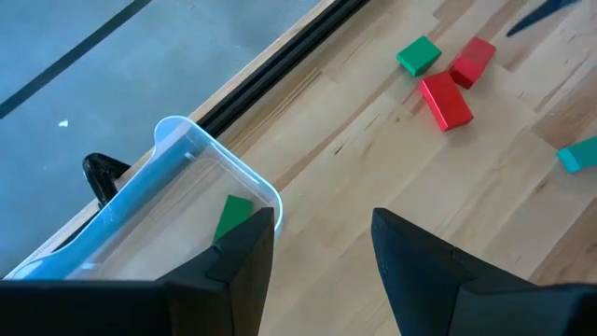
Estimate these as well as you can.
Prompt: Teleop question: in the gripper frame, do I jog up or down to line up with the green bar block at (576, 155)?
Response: down

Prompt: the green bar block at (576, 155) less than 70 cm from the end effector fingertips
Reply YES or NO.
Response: YES

